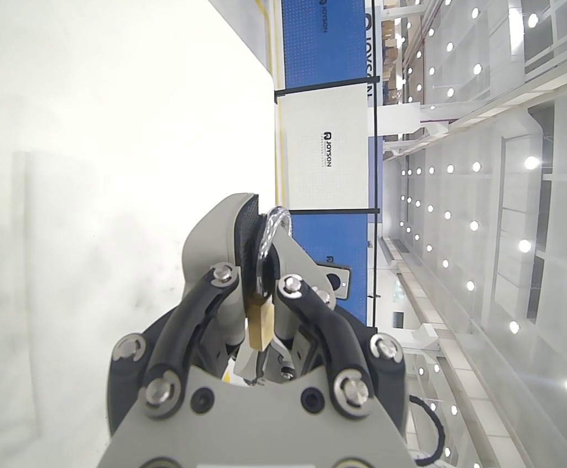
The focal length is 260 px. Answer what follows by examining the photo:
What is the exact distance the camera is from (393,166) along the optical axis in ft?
21.904

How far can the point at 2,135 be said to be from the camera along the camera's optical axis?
0.123m

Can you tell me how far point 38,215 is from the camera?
0.148 metres

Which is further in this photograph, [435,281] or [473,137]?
[435,281]

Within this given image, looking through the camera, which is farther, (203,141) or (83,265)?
(203,141)

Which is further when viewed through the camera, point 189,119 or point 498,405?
point 498,405

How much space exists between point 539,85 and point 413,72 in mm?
3257

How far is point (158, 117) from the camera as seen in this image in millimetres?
247

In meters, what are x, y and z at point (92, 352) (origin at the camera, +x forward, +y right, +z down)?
(0.196, -0.151, 0.095)

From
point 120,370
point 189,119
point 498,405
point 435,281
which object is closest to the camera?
point 120,370

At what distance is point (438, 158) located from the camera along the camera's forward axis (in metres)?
6.231

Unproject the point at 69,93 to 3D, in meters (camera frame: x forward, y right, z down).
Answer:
(0.158, -0.147, -0.096)

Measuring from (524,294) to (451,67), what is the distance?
4331 mm

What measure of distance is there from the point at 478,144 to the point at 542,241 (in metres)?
2.170

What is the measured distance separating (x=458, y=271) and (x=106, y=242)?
6912mm

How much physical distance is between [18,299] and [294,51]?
336.1 centimetres

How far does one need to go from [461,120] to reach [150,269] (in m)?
5.976

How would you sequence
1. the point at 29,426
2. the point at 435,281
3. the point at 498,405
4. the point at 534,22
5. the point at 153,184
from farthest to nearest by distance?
1. the point at 435,281
2. the point at 498,405
3. the point at 534,22
4. the point at 153,184
5. the point at 29,426

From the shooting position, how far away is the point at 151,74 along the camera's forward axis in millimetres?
231

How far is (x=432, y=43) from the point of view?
533.4 cm

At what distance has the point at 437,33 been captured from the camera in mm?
5164

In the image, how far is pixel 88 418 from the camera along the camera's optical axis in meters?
0.195

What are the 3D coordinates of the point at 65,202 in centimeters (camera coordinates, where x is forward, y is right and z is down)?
(16.5, -15.0, -2.1)
